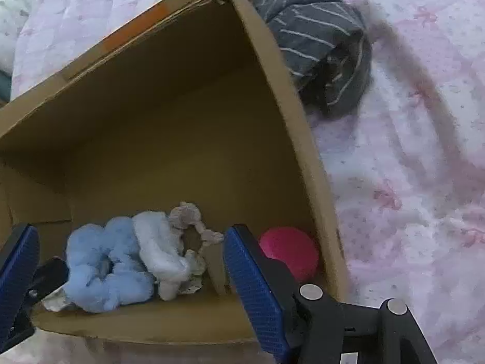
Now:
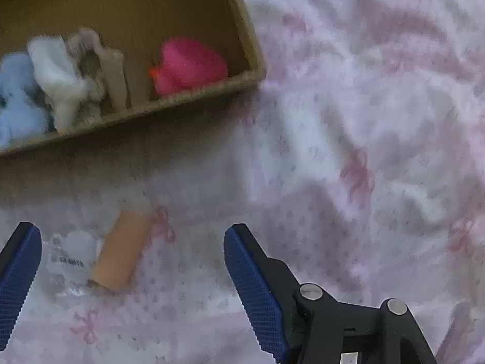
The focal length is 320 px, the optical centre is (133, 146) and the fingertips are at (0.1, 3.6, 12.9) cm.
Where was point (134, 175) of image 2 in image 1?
[229, 348]
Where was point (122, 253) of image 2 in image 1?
out of view
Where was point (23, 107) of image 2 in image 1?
[129, 272]
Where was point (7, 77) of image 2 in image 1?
[113, 241]
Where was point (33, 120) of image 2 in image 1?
[139, 287]
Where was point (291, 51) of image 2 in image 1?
[378, 230]
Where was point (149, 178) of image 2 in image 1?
[241, 353]
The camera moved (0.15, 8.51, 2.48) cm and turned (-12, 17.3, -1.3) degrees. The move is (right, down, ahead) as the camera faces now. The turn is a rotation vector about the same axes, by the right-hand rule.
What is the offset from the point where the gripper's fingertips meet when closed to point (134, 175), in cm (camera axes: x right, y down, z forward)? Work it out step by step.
Same point in image 1: (229, 348)
Lens distortion: too large to triangulate
Estimated depth ~ 20.8 cm
Right of the camera = (x - centre x) * depth / focal length = (134 - 133) * 20.8 / 320 = 0.1 cm
Down from the camera = (y - centre y) * depth / focal length = (175 - 146) * 20.8 / 320 = 1.9 cm
From the fingertips = (right, down, depth) - fingertips = (0.1, 1.9, 20.8) - (0.1, 3.6, 12.9) = (0.0, -1.7, 7.9) cm
Between the fingers? no
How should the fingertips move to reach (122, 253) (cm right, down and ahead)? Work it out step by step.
Same point in image 1: out of view, so can't triangulate
Estimated depth ~ 18.8 cm
Right of the camera ~ -0.7 cm
Down from the camera ~ 6.5 cm
From the fingertips = (right, down, depth) - fingertips = (-0.7, 6.5, 18.8) - (0.1, 3.6, 12.9) = (-0.8, 2.9, 5.9) cm
Between the fingers? no
